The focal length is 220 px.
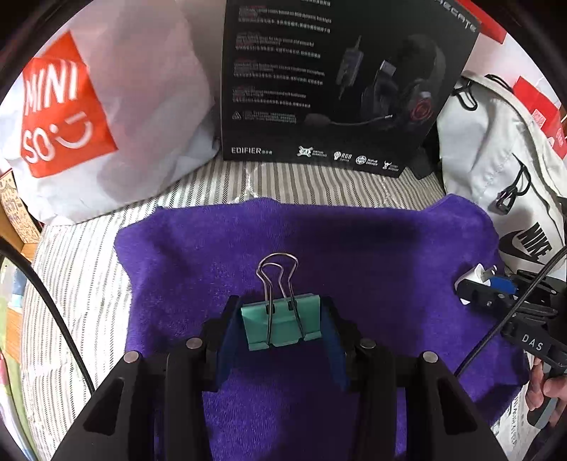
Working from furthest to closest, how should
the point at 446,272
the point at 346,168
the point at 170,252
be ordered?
the point at 346,168, the point at 446,272, the point at 170,252

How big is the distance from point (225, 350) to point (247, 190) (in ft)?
0.476

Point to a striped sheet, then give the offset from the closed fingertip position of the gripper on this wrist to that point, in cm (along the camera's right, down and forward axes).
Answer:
(319, 184), offset (3.8, -9.6, 7.6)

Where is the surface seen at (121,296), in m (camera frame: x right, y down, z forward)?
(-0.118, 0.037, 0.128)

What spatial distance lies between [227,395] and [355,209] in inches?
5.78

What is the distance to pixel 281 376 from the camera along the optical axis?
0.115 meters

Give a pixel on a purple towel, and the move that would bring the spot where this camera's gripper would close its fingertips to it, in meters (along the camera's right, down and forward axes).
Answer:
[354,248], offset (0.056, -0.034, 0.026)

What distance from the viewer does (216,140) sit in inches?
7.37

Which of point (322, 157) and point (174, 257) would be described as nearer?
point (174, 257)

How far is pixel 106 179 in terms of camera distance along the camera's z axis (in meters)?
0.110

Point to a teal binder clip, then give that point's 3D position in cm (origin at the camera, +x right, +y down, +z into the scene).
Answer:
(281,325), at (0.1, 4.2, 11.3)

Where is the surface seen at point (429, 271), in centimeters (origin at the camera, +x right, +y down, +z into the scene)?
(13.8, 2.3, 16.6)

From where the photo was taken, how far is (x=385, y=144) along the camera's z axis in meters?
0.191

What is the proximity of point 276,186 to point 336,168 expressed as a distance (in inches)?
2.99

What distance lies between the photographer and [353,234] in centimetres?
15.0

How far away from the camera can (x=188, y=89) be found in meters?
0.115

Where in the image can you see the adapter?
(475, 277)

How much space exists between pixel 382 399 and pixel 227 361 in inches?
2.36

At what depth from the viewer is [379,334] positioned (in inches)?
5.30

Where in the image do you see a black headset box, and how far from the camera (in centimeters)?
[337, 88], 13.9 centimeters

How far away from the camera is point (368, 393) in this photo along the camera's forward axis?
0.163 ft

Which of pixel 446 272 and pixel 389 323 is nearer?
pixel 389 323

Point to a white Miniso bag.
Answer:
(106,117)
